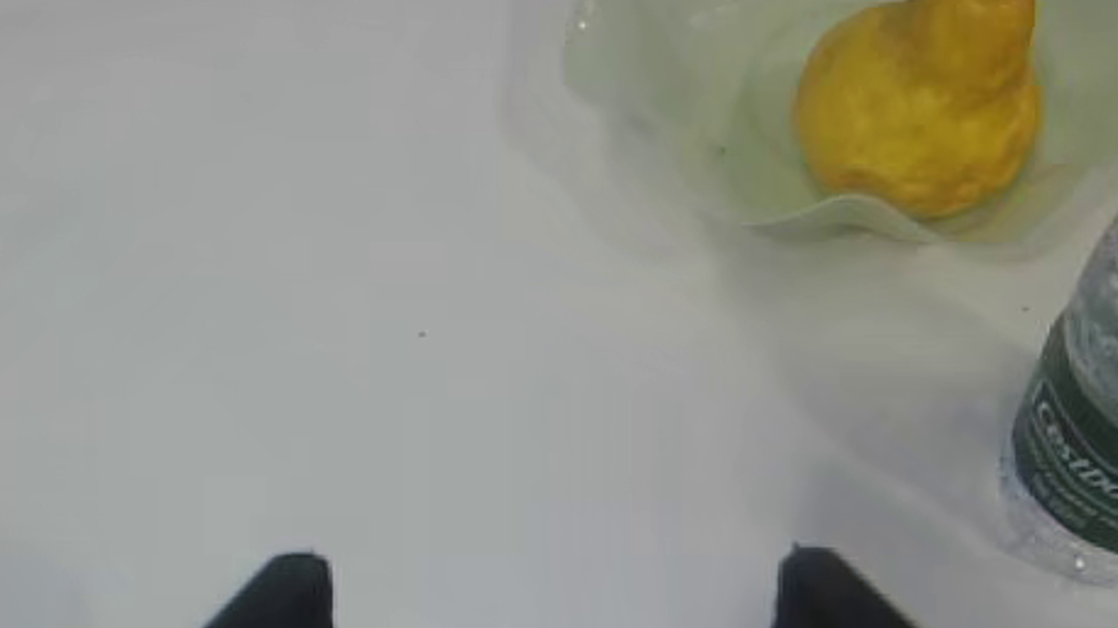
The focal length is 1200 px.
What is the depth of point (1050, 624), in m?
0.325
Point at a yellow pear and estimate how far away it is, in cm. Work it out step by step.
Position in the image: (921, 96)
Edges: (894, 2), (969, 207)
Apparent span = √((969 - 894)² + (207 - 2)²) = 218 px
True span ≈ 6.7 cm
Distance from the camera = focal length · true span / apparent span = 1200 · 6.7 / 218 = 36.9 cm
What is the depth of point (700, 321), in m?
0.390
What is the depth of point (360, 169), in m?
0.443
